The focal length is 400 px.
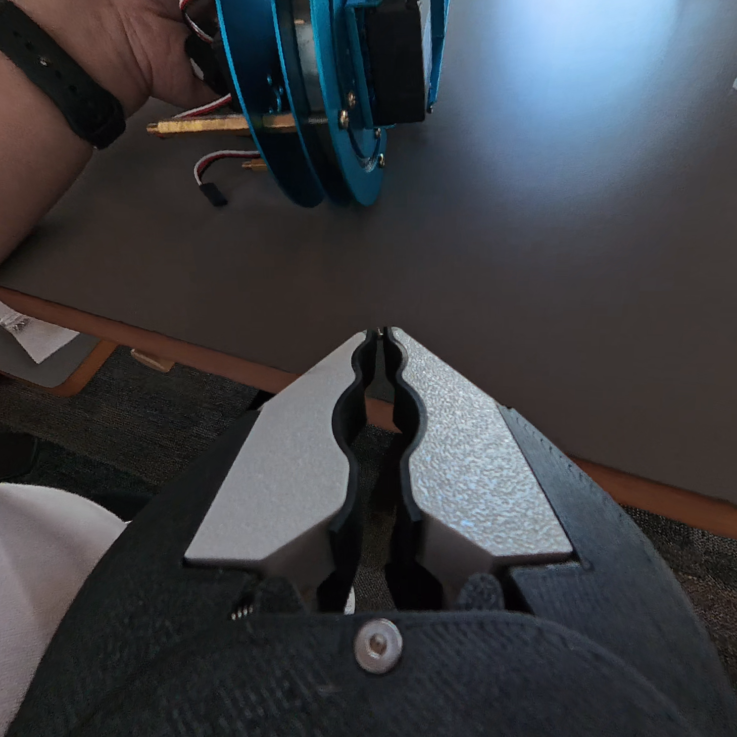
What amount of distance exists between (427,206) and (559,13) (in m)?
0.219

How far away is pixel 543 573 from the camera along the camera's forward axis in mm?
61

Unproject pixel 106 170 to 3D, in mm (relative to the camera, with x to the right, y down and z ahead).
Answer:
(-161, -124, 255)

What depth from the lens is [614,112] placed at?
0.702ft

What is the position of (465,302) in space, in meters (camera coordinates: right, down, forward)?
(0.041, -0.028, 0.165)

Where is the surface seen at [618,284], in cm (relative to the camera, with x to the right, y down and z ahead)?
(10.3, -3.5, 15.8)

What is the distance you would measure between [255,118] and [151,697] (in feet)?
0.494

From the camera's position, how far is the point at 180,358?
0.186 m

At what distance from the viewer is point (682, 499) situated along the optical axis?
0.119 metres

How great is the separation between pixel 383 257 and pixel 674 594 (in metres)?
0.157

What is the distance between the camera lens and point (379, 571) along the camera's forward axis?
99.8 cm

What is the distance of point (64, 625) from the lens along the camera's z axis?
58mm

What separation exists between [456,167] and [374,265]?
0.256ft

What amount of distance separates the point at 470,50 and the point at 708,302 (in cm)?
23.7

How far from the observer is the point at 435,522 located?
6.9 centimetres

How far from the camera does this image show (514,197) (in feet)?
0.629

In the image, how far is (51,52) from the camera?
0.191 meters
